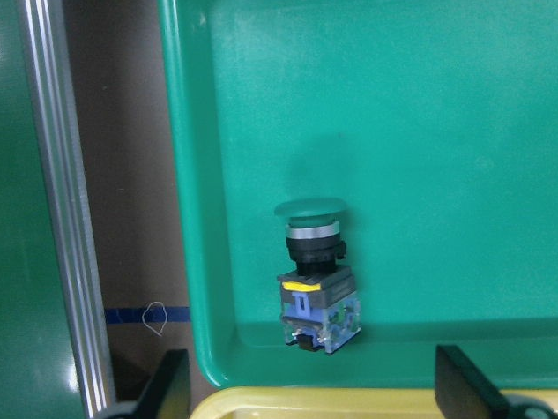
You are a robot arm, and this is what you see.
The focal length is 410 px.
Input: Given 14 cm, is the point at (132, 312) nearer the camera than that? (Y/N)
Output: N
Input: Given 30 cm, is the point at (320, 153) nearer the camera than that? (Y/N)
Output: Y
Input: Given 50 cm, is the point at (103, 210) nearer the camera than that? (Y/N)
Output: Y
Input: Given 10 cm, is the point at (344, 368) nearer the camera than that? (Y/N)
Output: N
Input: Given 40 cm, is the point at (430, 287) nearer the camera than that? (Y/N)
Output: Y
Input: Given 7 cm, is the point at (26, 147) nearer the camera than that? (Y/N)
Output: N
